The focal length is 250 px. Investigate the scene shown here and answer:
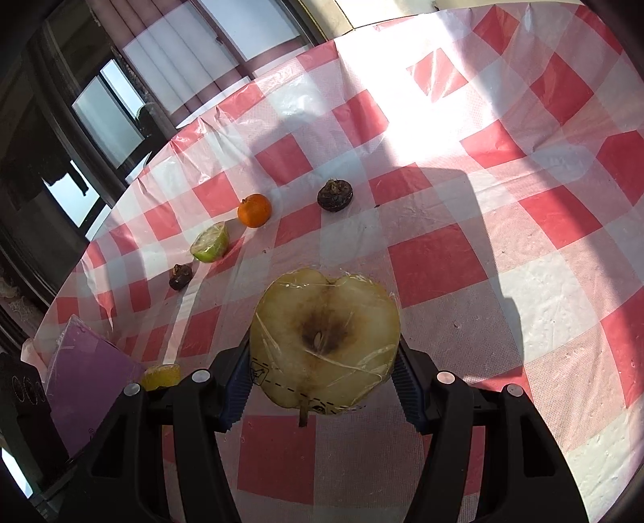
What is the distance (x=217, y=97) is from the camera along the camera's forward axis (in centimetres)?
154.6

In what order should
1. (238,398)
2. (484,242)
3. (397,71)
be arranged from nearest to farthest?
(238,398)
(484,242)
(397,71)

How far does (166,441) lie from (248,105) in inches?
14.59

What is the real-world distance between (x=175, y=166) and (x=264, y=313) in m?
0.300

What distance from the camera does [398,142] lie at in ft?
0.822

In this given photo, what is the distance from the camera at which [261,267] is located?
24.6cm

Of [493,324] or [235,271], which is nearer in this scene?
[493,324]

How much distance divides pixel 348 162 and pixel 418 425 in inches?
11.02

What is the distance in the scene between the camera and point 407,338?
12.8 centimetres

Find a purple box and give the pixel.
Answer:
(87,386)

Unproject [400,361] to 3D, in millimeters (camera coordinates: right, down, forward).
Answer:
(30, 36, 87)

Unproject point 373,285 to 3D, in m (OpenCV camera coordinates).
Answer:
(0.021, 0.008, 0.105)

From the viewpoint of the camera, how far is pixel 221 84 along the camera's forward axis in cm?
149.2

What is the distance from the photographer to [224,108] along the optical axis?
9.65 inches

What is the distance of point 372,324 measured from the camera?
0.092m

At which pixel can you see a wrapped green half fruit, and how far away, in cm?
(210, 242), 28.6 cm

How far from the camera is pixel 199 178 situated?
0.293 meters

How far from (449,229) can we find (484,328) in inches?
3.16

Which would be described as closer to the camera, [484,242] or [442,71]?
[484,242]
